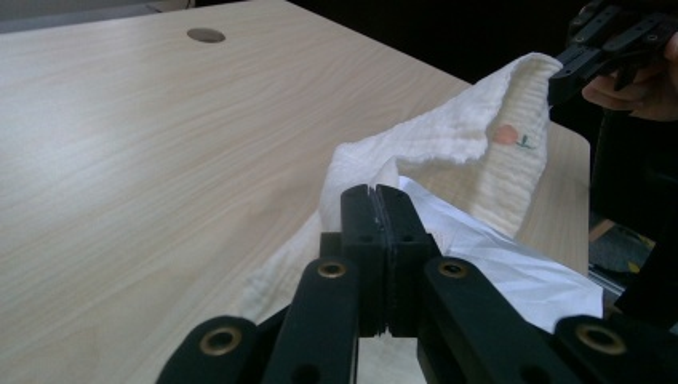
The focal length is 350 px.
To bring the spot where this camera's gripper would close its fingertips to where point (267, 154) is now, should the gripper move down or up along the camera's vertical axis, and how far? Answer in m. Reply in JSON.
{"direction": "up", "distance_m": 0.042}

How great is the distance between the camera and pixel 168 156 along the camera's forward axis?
11.26 inches

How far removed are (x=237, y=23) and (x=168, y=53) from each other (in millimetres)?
151

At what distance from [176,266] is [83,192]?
0.092m

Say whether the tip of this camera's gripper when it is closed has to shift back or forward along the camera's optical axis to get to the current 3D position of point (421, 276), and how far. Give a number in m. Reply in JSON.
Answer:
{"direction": "back", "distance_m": 0.041}

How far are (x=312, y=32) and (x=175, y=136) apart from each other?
1.142 ft

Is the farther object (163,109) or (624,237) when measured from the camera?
(624,237)

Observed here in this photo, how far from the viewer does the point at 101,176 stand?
25.4 cm

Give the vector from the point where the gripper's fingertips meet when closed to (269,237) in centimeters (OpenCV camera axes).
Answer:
(-6.0, 2.5, 13.7)

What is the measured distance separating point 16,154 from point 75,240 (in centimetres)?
9.9

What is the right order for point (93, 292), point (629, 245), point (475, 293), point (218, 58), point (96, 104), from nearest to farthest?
point (475, 293)
point (93, 292)
point (96, 104)
point (218, 58)
point (629, 245)

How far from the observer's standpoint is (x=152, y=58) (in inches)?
15.39

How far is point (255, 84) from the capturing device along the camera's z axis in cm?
40.4

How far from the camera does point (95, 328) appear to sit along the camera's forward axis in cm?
18.2

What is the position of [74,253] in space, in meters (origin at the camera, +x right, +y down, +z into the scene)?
(-0.160, 0.037, 0.208)

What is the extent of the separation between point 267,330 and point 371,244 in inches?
1.15

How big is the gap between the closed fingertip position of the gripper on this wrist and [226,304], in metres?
0.136

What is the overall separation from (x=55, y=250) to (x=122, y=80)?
0.687ft

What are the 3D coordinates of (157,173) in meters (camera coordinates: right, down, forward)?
(-0.142, -0.015, 0.270)

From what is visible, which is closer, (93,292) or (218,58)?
(93,292)

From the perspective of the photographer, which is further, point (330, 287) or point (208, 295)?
point (208, 295)

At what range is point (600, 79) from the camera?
29.0cm

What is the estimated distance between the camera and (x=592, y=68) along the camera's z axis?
0.232m

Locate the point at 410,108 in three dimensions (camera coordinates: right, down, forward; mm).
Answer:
(92, -109, 450)

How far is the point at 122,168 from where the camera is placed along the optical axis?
0.265 meters

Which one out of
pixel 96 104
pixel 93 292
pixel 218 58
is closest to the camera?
pixel 93 292

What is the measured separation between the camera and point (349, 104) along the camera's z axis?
418mm
